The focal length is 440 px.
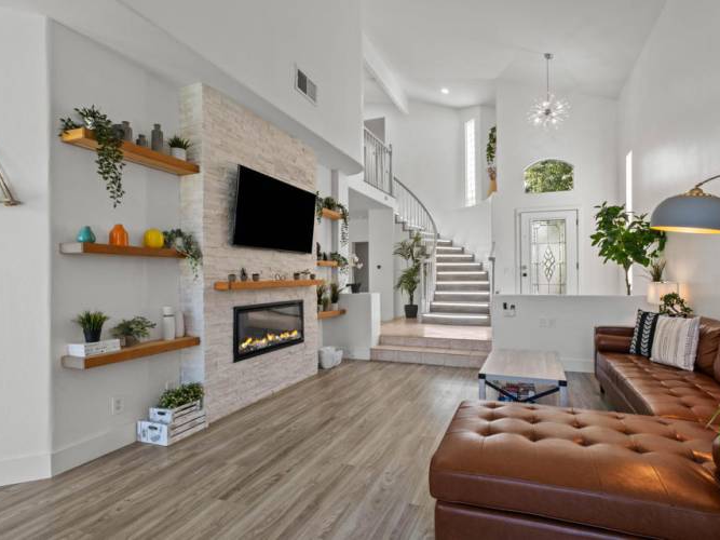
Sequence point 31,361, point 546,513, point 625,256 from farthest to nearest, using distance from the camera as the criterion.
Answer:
point 625,256 > point 31,361 > point 546,513

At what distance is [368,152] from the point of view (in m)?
8.39

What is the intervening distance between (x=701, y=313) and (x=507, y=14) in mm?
4432

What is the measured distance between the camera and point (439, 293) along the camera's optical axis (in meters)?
8.71

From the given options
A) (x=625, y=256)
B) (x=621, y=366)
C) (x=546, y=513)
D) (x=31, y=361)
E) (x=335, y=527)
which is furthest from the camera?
(x=625, y=256)

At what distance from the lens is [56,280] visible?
116 inches

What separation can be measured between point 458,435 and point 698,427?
128 centimetres

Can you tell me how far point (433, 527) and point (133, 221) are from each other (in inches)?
118

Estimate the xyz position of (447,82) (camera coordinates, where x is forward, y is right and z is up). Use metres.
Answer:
(8.97, 1.83, 3.90)

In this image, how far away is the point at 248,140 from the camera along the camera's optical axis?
4331 millimetres

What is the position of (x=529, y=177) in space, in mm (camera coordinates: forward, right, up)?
(8093, 3223, 1752)

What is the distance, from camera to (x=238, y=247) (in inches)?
167

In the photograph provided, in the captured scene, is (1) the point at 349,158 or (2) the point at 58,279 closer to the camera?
(2) the point at 58,279

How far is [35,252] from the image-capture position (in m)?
2.90

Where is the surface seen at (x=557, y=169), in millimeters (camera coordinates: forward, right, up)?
(7957, 3705, 1890)

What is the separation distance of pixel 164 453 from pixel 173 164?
2177 mm

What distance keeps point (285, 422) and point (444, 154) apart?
8.53 meters

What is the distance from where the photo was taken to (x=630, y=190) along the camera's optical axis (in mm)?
6695

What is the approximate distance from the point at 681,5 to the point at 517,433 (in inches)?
196

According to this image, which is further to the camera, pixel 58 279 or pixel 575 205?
pixel 575 205

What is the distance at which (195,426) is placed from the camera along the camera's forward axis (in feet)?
11.8

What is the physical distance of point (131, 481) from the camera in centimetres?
279

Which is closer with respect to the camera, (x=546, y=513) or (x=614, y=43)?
(x=546, y=513)
